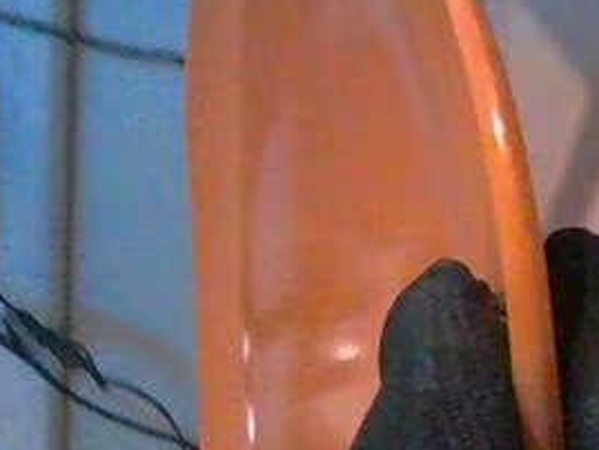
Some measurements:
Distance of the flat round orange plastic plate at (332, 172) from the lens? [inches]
7.4 in

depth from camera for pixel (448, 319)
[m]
0.076 m

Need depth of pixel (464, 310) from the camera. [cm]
7.6 cm

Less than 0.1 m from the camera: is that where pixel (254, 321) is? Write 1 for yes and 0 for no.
0

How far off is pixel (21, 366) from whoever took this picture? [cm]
51.6 cm

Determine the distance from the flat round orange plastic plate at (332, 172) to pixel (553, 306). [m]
0.114 m

